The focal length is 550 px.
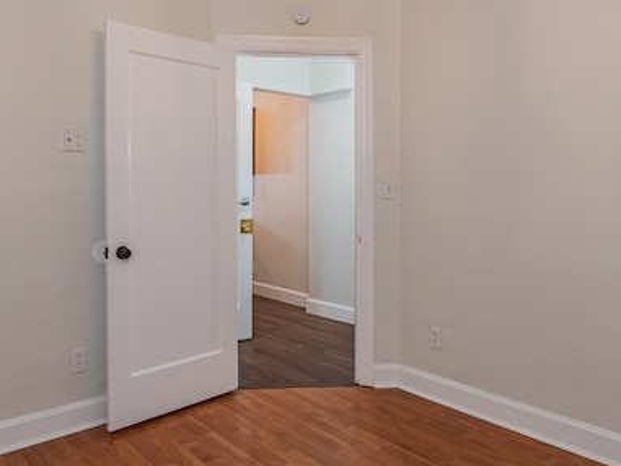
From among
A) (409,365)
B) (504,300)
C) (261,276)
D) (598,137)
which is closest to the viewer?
(598,137)

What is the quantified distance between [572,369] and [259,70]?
372 cm

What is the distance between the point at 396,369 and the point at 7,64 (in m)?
2.70

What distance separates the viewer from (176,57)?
297cm

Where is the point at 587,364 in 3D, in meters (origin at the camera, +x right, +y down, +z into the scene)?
(1.30, 0.61, 2.57)

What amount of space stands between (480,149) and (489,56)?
502 mm

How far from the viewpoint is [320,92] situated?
17.1ft

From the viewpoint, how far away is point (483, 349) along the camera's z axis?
301cm

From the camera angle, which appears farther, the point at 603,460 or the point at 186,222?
the point at 186,222

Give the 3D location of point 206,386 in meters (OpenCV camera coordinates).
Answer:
(-0.59, 0.87, 3.27)

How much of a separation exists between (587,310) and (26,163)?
9.05ft

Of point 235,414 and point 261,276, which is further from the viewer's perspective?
point 261,276

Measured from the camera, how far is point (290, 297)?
582 cm

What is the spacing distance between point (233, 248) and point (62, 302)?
37.7 inches

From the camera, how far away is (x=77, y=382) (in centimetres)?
296

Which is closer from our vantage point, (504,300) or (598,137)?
(598,137)

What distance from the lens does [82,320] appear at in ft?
9.68

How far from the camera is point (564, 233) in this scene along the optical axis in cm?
261

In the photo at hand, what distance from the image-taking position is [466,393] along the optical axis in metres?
3.09

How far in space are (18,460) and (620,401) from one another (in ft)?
8.94

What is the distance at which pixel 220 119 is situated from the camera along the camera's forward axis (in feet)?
10.6

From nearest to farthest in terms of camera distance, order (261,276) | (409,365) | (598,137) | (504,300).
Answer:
(598,137)
(504,300)
(409,365)
(261,276)

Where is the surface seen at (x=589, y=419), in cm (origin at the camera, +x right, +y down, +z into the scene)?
(130, 86, 257)
